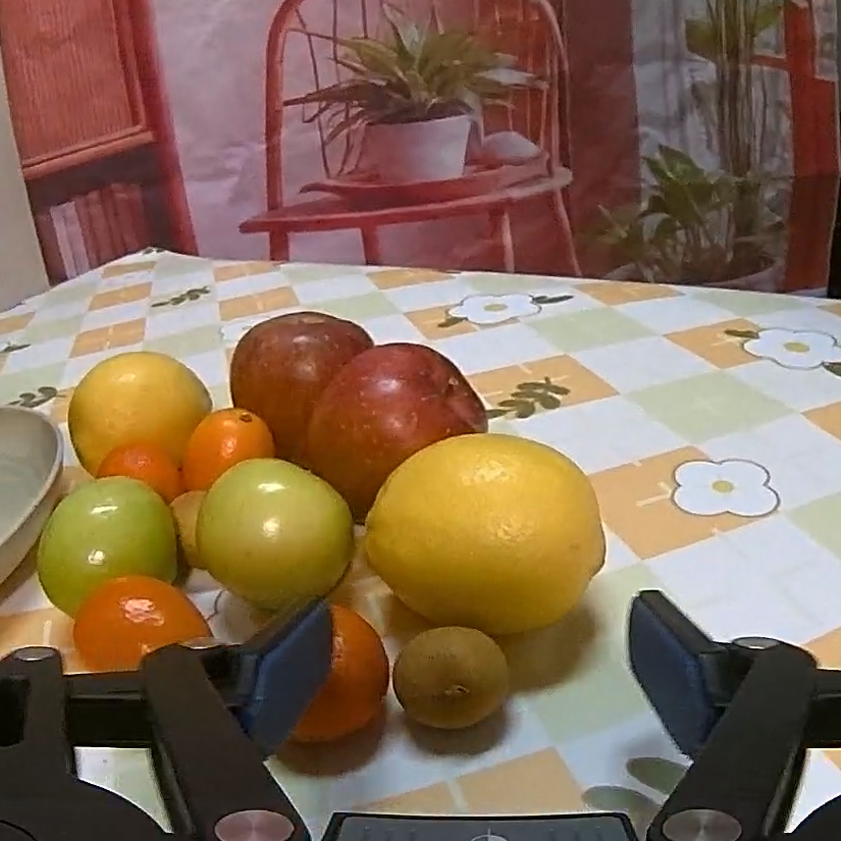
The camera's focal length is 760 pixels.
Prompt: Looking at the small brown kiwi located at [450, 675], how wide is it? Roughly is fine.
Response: 3 cm.

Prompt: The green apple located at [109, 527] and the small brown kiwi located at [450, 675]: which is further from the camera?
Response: The green apple.

